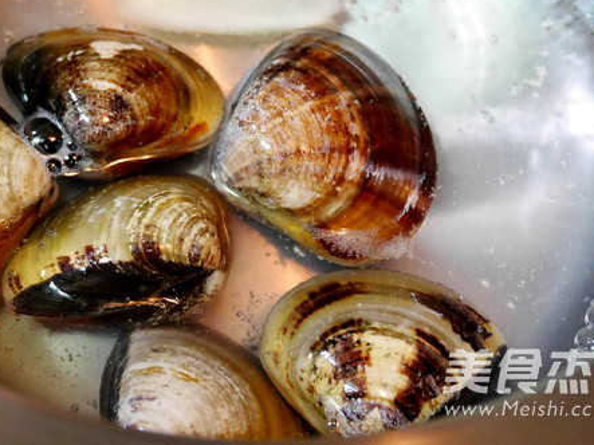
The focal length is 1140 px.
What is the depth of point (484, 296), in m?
0.269
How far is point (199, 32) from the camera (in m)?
0.294
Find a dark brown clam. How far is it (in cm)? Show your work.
Pixel: (330, 150)
Opposite edges: (266, 59), (400, 255)
Span in pixels = √((400 - 266)² + (255 - 59)²) = 237 px
Physical span ≈ 5.5 cm
Distance from the camera = focal length · physical span / span in pixels = 1140 · 5.5 / 237 = 26.5 cm
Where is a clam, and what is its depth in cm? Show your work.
Pixel: (373, 350)
Opposite edges: (260, 353), (502, 342)
Span in pixels = √((502 - 260)² + (353 - 342)²) = 242 px
Physical span ≈ 5.2 cm
Distance from the camera = focal length · physical span / span in pixels = 1140 · 5.2 / 242 = 24.5 cm
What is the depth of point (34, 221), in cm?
26.2
